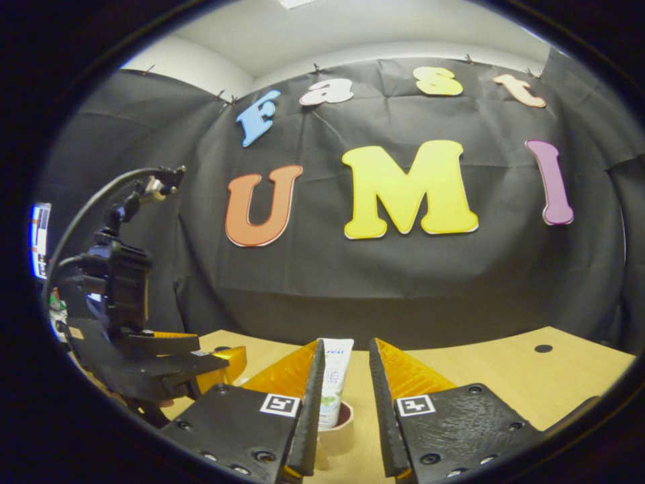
- the desktop located at (490, 376) distance from the spot at pixel (394, 303) (mm): 330
- the spot at pixel (502, 121) distance from the spot at pixel (465, 211) (mm): 453
- the spot at pixel (445, 103) distance from the spot at pixel (472, 361) (mm): 927
- the spot at pixel (258, 345) distance from the spot at pixel (306, 309) (mm): 216
- camera range to the desktop located at (490, 376) (mm): 256
- the spot at pixel (502, 121) depth estimate (mm): 408
